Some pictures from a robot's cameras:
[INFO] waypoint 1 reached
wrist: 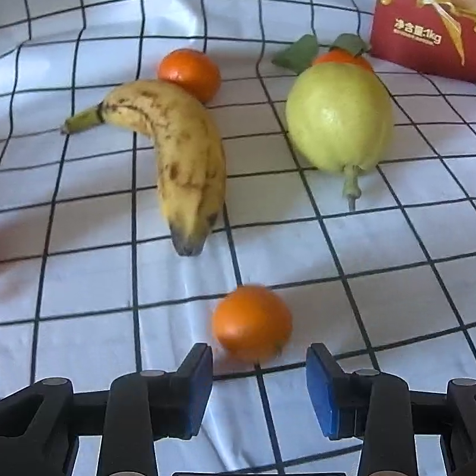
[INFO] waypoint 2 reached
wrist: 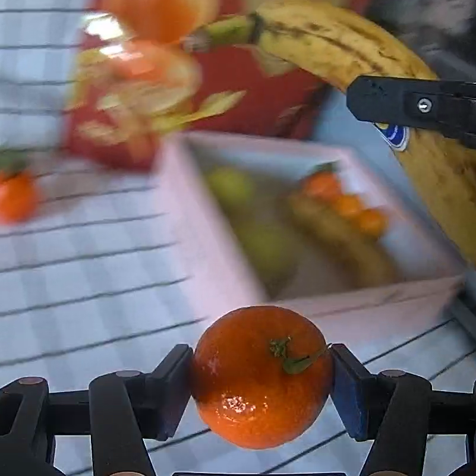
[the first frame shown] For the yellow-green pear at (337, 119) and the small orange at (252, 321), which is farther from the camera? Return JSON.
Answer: {"answer": "yellow-green pear"}
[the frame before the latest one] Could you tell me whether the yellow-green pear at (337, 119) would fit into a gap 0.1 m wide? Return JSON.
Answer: {"answer": true}
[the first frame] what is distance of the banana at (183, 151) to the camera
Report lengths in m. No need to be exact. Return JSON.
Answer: {"answer_m": 0.21}
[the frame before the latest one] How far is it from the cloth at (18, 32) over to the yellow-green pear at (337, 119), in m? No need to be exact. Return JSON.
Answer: {"answer_m": 0.26}
